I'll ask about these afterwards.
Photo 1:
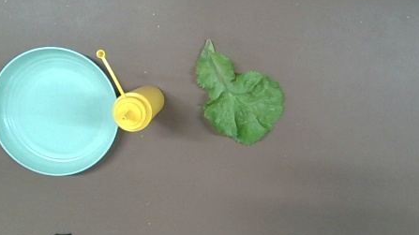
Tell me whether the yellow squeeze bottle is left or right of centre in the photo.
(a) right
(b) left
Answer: b
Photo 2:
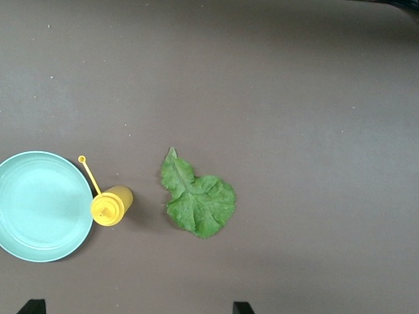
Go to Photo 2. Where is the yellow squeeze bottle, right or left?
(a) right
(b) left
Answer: b
